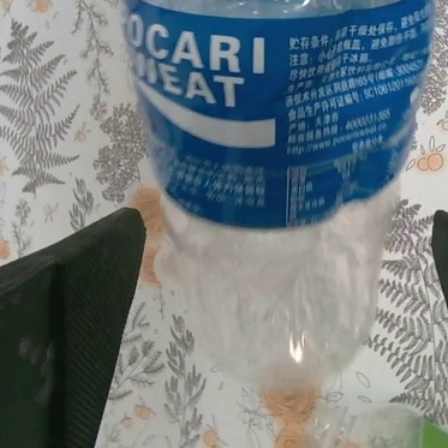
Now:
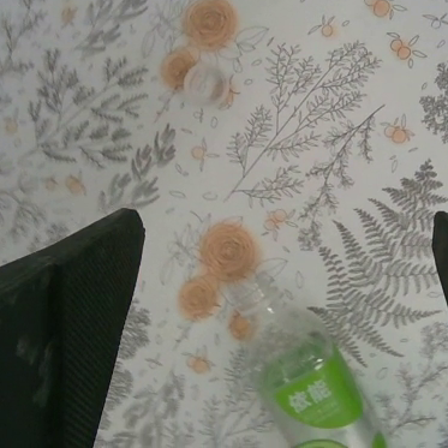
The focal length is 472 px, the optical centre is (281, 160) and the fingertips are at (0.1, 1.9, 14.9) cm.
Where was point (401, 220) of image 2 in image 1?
[409, 263]
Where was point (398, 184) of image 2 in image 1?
[382, 233]
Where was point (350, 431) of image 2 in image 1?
out of view
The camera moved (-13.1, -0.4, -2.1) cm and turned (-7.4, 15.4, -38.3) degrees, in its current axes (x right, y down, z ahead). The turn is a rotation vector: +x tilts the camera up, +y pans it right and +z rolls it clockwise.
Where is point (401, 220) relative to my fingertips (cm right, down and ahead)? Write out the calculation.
Match in image 1: (409, 263)
Lens distortion: small
Corrected for the turn = (409, 263) rotated by (7.4, -15.4, 38.3) degrees = (219, 218)
Disparity in x = 219 - 401 = -182 px
Pixels from centre = 219 - 281 = -62 px
Depth = (focal length * move right - pixels from centre * move ahead) / disparity = (472 * (-13.1) - (-62) * (-2.1)) / (-182) = (-6183.2 - 130.2) / (-182) = -6313.4 / (-182) = 34.7 cm
Right of the camera = (x - centre x) * depth / focal length = (401 - 281) * 34.7 / 472 = 8.8 cm
Down from the camera = (y - centre y) * depth / focal length = (220 - 160) * 34.7 / 472 = 4.4 cm
From the fingertips = (right, down, depth) - fingertips = (8.8, 4.4, 34.7) - (0.1, 1.9, 14.9) = (8.7, 2.5, 19.8) cm
Between the fingers? no
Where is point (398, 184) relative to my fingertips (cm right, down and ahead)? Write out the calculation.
Match in image 1: (382, 233)
Lens distortion: small
Corrected for the turn = (382, 233) rotated by (7.4, -15.4, 38.3) degrees = (216, 180)
Disparity in x = 216 - 398 = -182 px
Pixels from centre = 216 - 281 = -65 px
Depth = (focal length * move right - pixels from centre * move ahead) / disparity = (472 * (-13.1) - (-65) * (-2.1)) / (-182) = (-6183.2 - 136.5) / (-182) = -6319.7 / (-182) = 34.7 cm
Right of the camera = (x - centre x) * depth / focal length = (398 - 281) * 34.7 / 472 = 8.6 cm
Down from the camera = (y - centre y) * depth / focal length = (184 - 160) * 34.7 / 472 = 1.8 cm
From the fingertips = (right, down, depth) - fingertips = (8.6, 1.8, 34.7) - (0.1, 1.9, 14.9) = (8.5, -0.1, 19.8) cm
Between the fingers? no
